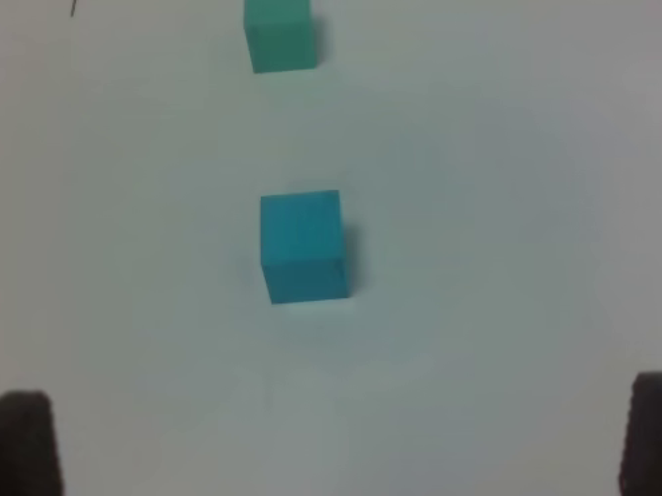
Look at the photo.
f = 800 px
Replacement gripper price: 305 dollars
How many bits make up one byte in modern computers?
Eight bits

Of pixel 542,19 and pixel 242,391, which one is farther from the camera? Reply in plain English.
Between pixel 242,391 and pixel 542,19, the one lying at greater depth is pixel 542,19.

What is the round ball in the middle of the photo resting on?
It's a cube, not a ball, on a pale surface.

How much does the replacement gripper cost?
The replacement gripper costs 305 dollars.

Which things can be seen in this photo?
Two blocks, one blue and one green, sit on a pale surface, with dark gripper fingers at the lower corners and a thin dark line at the top left.

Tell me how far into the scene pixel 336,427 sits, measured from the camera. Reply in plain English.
The range from the camera to pixel 336,427 is 14.5 inches.

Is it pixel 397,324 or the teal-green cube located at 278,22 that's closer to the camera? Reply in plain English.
Comparing pixel 397,324 and the teal-green cube located at 278,22, the smaller distance from the camera belongs to pixel 397,324.

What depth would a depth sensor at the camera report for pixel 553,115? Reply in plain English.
The camera's distance to pixel 553,115 comes out to 18.7 inches.

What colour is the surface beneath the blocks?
The surface is a pale, whitish grey.

